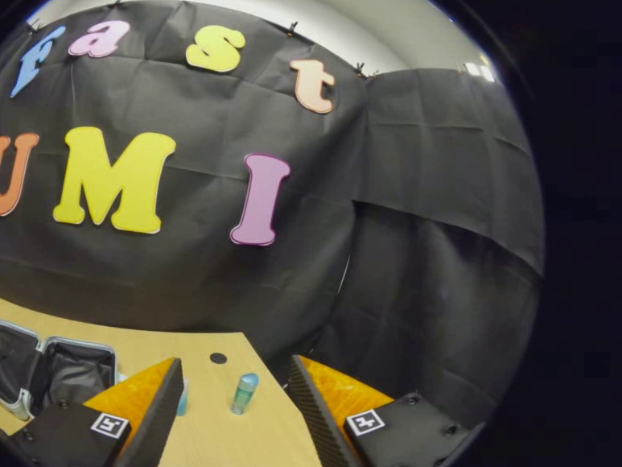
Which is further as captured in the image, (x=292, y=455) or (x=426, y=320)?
(x=426, y=320)

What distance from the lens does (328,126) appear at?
93.0cm

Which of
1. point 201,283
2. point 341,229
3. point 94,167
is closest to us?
point 94,167

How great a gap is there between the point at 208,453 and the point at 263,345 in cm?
61.0

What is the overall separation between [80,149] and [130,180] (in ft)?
0.657

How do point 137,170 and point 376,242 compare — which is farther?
point 376,242

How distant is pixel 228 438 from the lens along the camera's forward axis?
0.388 meters

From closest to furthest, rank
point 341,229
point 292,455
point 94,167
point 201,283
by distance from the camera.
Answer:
1. point 292,455
2. point 94,167
3. point 201,283
4. point 341,229

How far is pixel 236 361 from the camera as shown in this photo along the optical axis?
682mm

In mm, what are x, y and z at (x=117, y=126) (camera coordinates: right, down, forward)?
(-509, -379, 555)

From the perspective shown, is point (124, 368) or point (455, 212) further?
point (455, 212)

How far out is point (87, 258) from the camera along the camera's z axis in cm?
55.3

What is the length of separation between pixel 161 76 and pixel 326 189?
725 millimetres

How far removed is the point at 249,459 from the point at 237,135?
973mm

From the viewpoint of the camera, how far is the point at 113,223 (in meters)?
0.590

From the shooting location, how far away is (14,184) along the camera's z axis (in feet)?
1.234

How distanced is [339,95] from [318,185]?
1.507ft

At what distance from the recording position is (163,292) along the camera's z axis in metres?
0.697

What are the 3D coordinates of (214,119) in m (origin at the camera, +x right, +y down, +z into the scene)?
(-0.262, -0.406, 0.706)

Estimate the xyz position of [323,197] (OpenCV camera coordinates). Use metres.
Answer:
(0.050, -0.152, 0.987)

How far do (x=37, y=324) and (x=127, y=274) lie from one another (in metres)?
0.380

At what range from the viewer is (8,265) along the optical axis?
0.375m

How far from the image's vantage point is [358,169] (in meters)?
1.075
